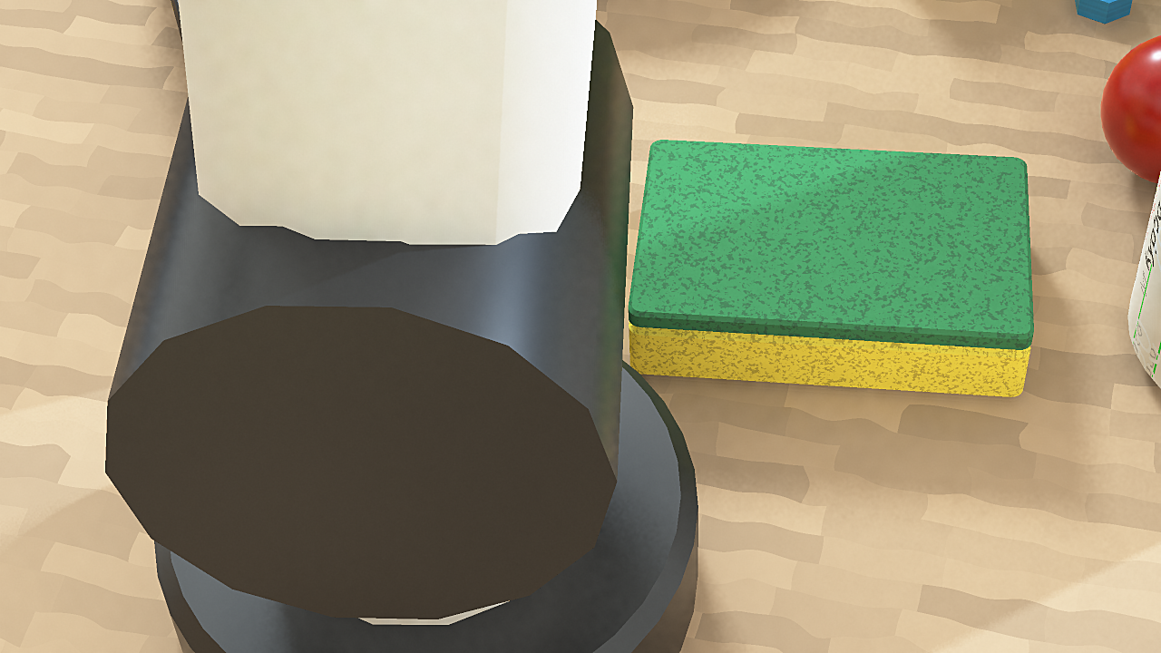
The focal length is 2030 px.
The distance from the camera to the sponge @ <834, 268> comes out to 52.8 centimeters.
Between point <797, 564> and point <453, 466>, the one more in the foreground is point <453, 466>.
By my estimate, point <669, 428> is 48.3 centimeters from the camera.
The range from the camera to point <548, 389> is 36.1 centimeters.
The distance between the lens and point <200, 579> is 45.8 centimeters.
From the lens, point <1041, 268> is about 56.0 centimeters away.
